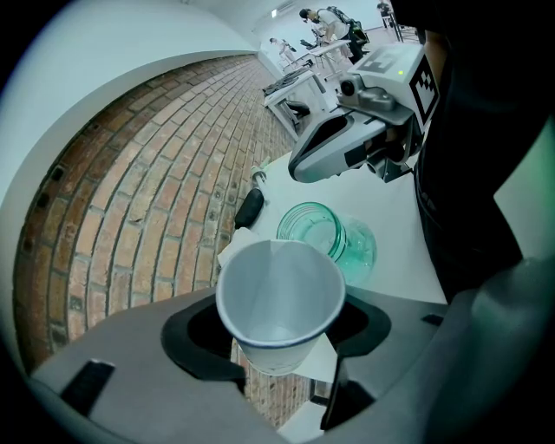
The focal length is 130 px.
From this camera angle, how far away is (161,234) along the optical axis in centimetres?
30.7

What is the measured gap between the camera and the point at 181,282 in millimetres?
317

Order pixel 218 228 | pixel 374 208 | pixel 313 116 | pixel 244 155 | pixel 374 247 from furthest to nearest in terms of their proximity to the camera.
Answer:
pixel 313 116 > pixel 244 155 > pixel 218 228 > pixel 374 208 > pixel 374 247

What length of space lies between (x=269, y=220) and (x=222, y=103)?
2.737 ft

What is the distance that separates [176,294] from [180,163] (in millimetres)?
438

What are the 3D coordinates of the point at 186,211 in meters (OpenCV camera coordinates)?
(-0.298, -0.032, 0.384)

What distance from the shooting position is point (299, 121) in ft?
6.443

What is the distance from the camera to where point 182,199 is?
381 millimetres

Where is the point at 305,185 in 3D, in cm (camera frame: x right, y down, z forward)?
(10.5, -12.7, 44.9)

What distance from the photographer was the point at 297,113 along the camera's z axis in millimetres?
2063

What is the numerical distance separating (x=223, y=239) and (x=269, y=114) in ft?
4.645

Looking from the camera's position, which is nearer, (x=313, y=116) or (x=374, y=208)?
(x=374, y=208)

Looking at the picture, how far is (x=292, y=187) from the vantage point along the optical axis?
47.9 centimetres

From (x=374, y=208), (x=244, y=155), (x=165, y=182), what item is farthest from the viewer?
(x=244, y=155)

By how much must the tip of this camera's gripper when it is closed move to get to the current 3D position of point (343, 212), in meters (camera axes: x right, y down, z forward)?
(0.180, -0.075, 0.229)

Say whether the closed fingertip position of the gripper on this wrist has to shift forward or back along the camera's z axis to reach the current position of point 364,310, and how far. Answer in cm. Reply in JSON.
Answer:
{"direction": "back", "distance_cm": 5.3}

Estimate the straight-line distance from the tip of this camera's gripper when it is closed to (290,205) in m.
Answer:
0.365

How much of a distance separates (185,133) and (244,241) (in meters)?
0.510

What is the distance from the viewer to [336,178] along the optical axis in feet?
1.270

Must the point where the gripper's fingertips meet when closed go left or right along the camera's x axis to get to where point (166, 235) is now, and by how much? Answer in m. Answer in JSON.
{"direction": "left", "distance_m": 0.331}

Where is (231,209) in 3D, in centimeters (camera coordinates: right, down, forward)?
(-19.1, -4.8, 54.0)

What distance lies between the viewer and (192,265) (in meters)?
0.358

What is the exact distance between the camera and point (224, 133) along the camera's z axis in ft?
1.991

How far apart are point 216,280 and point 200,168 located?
43.0 centimetres

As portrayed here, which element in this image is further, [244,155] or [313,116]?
[313,116]

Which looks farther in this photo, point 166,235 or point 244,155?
point 244,155

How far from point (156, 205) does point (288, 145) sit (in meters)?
1.424
